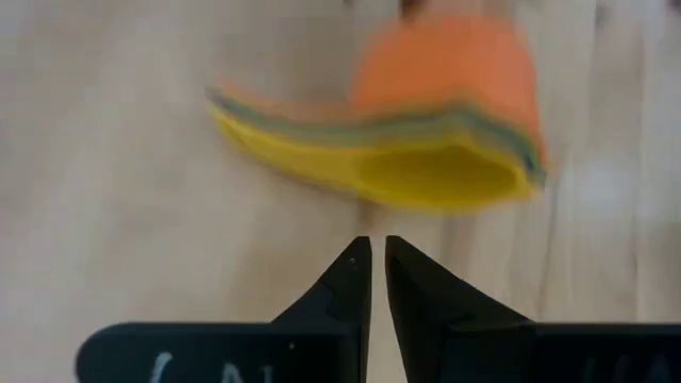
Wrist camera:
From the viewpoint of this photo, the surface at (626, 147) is 24.1 cm away.
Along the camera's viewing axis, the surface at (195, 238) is 15.9 cm out.
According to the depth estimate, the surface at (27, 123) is 15.2 cm from the camera.
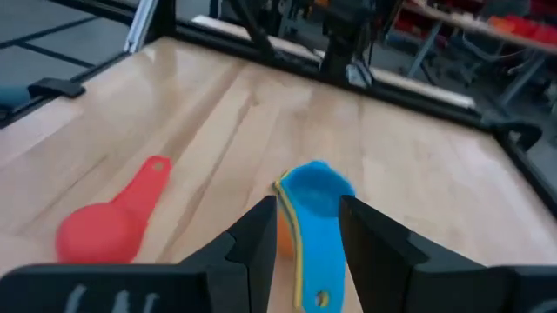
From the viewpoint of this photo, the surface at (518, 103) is 324.8 cm away.
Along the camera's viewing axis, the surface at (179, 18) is 58.6 cm out.
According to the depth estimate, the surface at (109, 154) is 31.0 cm from the camera.
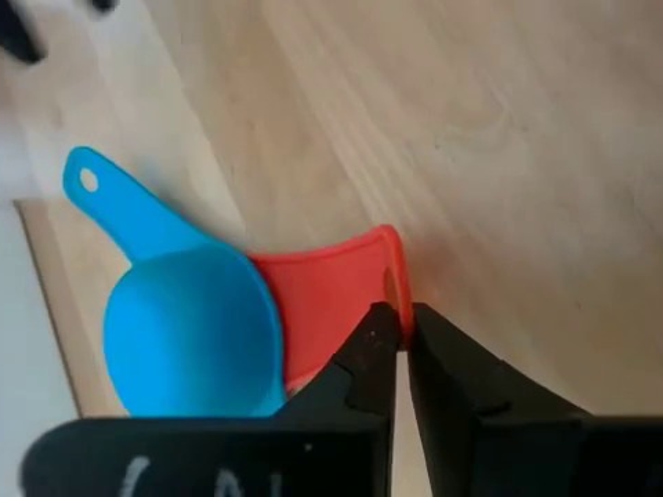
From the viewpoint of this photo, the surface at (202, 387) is 13.1 cm away.
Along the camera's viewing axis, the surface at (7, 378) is 24.3 cm out.
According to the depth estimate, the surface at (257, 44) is 15.3 cm from the camera.
